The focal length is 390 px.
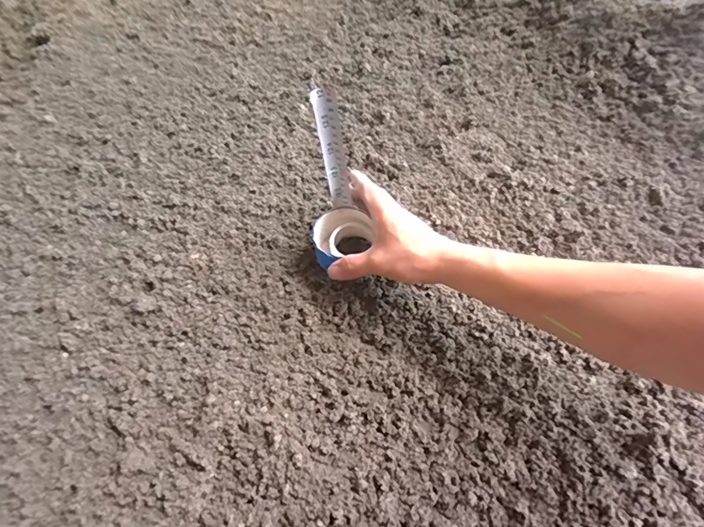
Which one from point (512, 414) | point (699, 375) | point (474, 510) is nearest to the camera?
point (699, 375)

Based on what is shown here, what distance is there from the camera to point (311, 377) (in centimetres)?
41.8

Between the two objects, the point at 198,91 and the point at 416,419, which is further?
the point at 198,91

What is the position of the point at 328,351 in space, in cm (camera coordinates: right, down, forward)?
(-2.5, 9.7, 43.3)

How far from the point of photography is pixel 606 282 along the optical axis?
0.298 metres

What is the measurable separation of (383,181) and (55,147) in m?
0.520

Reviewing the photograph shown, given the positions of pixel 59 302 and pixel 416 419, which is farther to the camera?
pixel 59 302

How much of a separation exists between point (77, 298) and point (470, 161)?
1.789 feet

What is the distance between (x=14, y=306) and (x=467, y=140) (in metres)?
0.638

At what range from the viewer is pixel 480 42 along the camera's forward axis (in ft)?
2.277

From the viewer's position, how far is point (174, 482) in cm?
36.6

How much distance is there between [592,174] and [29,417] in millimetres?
735

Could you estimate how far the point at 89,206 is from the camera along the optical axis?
554 mm

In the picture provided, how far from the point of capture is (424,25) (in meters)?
0.736

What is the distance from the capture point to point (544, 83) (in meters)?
0.640

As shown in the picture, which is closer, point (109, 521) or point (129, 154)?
point (109, 521)

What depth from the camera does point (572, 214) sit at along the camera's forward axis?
512 millimetres

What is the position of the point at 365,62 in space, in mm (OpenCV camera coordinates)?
(23, -355, 696)

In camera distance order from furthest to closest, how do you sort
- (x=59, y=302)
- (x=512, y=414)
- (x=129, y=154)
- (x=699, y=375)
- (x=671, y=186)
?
(x=129, y=154), (x=671, y=186), (x=59, y=302), (x=512, y=414), (x=699, y=375)

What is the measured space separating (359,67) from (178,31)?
37.9cm

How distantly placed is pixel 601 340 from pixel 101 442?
47.4cm

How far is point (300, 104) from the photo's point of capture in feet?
2.122

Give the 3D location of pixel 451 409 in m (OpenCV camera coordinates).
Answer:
(0.100, 0.146, 0.394)
